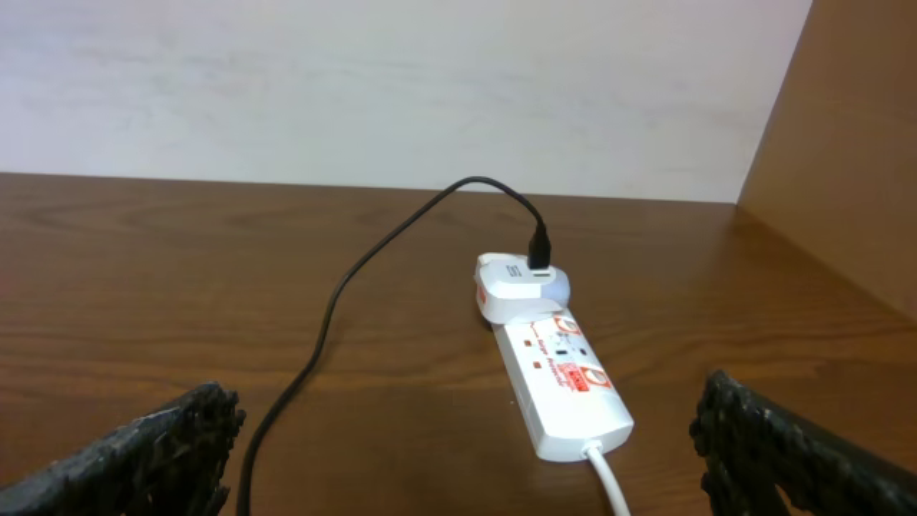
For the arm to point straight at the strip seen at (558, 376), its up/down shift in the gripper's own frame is 0.13m down.
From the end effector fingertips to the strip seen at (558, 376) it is 0.23m.
